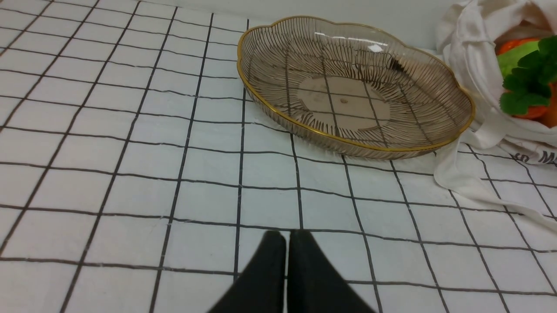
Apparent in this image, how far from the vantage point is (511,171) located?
400 millimetres

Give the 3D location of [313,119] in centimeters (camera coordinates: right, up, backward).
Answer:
(3.3, 4.2, -39.1)

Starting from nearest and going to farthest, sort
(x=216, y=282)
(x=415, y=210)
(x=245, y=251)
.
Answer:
(x=216, y=282) → (x=245, y=251) → (x=415, y=210)

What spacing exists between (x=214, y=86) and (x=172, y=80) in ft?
0.14

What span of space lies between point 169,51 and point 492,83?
340 mm

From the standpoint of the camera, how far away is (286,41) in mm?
470

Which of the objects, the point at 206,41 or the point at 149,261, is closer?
the point at 149,261

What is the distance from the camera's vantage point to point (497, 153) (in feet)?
1.37

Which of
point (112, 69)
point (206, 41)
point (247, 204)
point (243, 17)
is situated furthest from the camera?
point (243, 17)

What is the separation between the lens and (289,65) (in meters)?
0.46

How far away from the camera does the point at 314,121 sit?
0.39 meters

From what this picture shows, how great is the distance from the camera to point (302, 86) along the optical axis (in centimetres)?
43.4

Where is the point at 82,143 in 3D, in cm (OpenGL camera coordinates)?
(-15.2, 1.4, -30.5)

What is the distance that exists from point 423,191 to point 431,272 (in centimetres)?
8.5

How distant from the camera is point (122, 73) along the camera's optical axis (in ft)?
1.25

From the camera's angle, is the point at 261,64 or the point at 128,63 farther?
the point at 261,64

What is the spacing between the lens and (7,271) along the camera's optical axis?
8.74 inches

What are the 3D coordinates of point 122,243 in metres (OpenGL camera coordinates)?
(-0.100, -0.052, -0.250)

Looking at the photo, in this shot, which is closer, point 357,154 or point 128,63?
point 357,154

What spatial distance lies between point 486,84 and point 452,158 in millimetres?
94

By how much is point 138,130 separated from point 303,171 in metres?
0.14

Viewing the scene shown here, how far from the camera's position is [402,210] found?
0.33 m

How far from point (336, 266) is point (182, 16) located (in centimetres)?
37.7
